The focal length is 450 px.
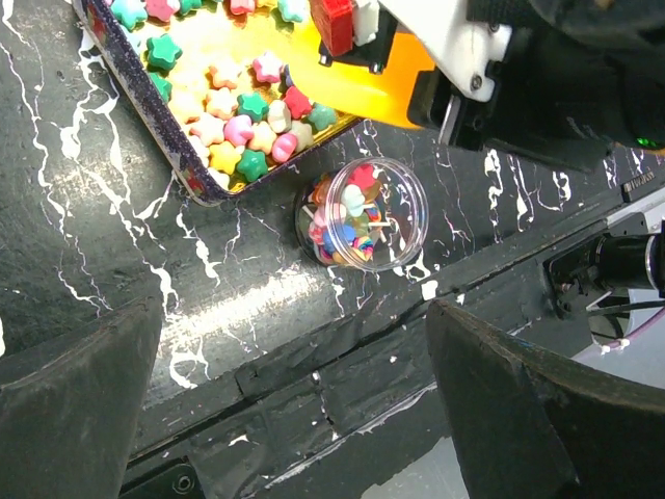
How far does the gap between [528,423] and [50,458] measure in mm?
90

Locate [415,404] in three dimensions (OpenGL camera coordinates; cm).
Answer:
(7.4, -14.0, -41.1)

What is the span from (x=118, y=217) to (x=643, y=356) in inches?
25.18

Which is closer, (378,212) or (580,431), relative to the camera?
(580,431)

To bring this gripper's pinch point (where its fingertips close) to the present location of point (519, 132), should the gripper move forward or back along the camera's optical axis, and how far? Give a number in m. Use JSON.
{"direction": "forward", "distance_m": 0.033}

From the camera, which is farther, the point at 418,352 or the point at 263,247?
the point at 418,352

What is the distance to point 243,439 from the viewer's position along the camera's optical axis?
33.4cm

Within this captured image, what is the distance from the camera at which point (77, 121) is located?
0.281 meters

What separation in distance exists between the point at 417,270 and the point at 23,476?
1.222 ft

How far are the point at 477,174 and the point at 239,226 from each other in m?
0.257

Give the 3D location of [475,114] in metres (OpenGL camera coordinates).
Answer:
(0.054, 0.051, -0.174)

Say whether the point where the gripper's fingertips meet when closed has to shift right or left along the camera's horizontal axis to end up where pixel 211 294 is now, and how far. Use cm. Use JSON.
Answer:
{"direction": "left", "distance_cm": 7.5}

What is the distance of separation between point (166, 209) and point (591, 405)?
0.949ft

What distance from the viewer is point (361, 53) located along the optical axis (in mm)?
146

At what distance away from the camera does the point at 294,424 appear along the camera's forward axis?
13.96 inches

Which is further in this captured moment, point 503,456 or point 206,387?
point 206,387

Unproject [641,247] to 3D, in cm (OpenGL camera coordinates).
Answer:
(32.7, 0.2, -49.7)

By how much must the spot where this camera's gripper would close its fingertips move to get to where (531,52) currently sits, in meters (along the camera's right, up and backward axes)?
(0.086, 0.091, -0.020)

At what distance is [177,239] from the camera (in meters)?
0.311

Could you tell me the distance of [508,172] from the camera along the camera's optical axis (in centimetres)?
48.7

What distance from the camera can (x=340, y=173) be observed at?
12.68 inches

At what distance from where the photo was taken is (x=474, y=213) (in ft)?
1.505

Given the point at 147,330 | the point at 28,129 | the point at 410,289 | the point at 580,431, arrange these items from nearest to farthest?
1. the point at 580,431
2. the point at 147,330
3. the point at 28,129
4. the point at 410,289

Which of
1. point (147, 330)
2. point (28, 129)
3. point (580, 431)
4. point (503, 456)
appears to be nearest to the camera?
point (580, 431)

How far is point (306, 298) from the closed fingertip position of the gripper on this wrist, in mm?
213

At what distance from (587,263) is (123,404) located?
0.546m

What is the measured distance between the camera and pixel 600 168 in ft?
1.874
